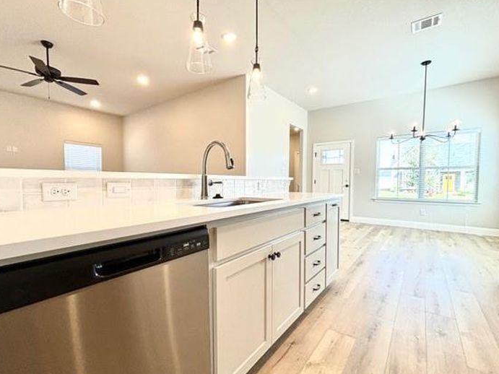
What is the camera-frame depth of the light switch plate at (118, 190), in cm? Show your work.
Edges: (105, 189), (131, 189)
Actual size parallel to the image plane ~ 13.5 cm
Size in the image = 131 - 105 = 26 px
Focal length ~ 240 px
Distance from the camera = focal length * actual size / size in the image = 240 * 13.5 / 26 = 124.6 cm
